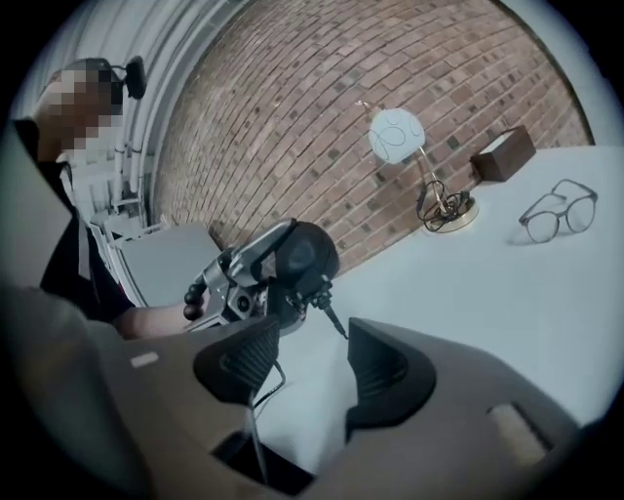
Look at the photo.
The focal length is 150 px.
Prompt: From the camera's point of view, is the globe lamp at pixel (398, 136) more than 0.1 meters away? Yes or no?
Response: Yes.

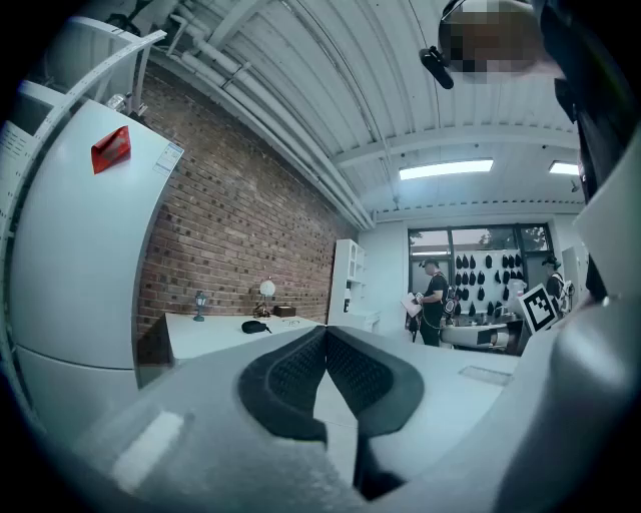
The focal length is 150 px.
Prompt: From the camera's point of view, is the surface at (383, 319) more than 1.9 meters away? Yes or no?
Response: Yes.

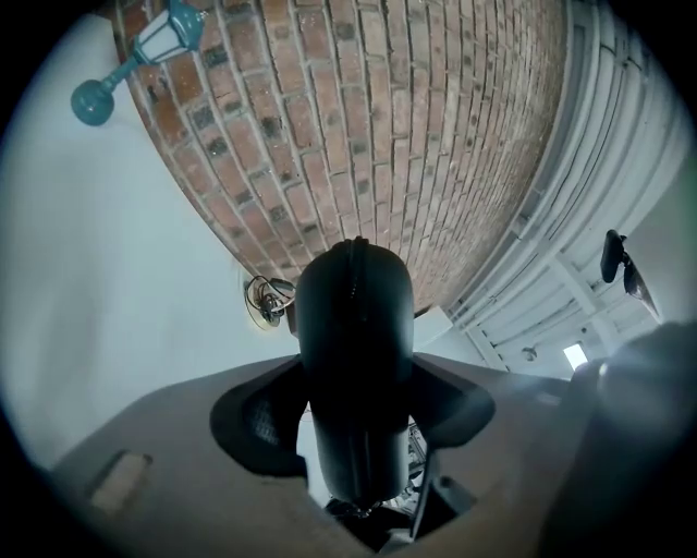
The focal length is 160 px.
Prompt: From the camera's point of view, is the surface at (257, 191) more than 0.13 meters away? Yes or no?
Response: Yes.

